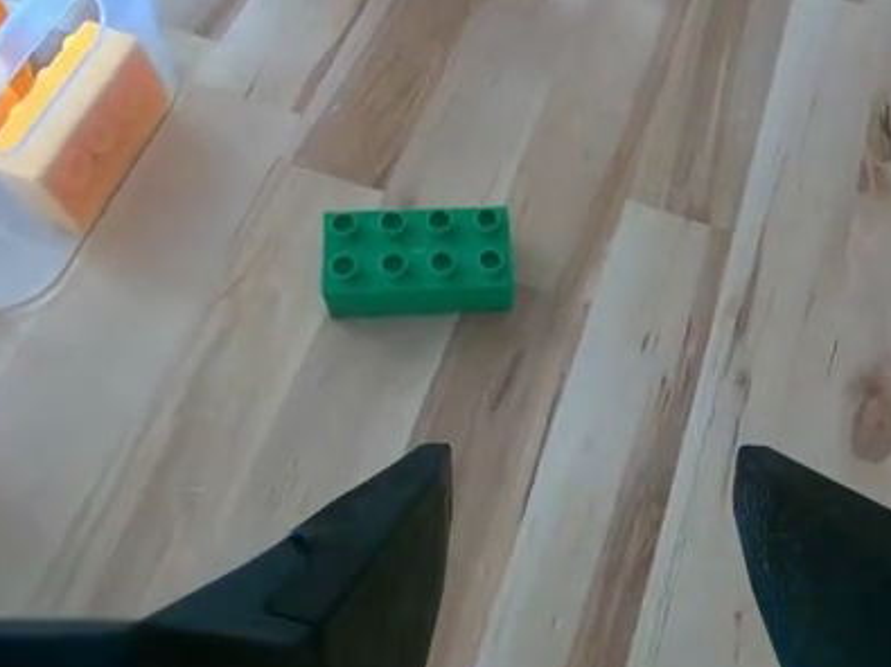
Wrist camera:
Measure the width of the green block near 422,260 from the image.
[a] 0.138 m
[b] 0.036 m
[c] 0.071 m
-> b
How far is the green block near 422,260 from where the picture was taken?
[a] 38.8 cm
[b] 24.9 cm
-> b
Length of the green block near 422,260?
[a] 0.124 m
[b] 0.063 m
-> b
